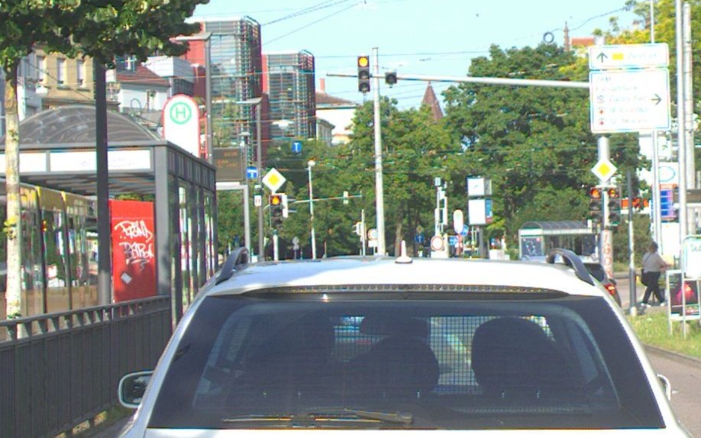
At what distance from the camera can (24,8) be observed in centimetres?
1924

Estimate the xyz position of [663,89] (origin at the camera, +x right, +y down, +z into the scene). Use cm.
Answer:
(697, -286, 5823)

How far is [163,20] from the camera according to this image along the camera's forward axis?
1987 cm

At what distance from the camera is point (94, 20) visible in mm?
19645

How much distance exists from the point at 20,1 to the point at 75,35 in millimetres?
575

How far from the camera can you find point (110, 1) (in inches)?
774

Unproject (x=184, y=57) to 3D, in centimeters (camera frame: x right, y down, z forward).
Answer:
(-131, -126, 2063)

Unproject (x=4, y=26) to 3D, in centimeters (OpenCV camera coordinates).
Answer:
(-258, -143, 1963)

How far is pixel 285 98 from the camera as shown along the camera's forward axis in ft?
175

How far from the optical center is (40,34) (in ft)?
64.4

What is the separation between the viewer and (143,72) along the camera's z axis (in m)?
20.9

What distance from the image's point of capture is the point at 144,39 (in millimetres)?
19945

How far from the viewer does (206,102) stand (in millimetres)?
38064
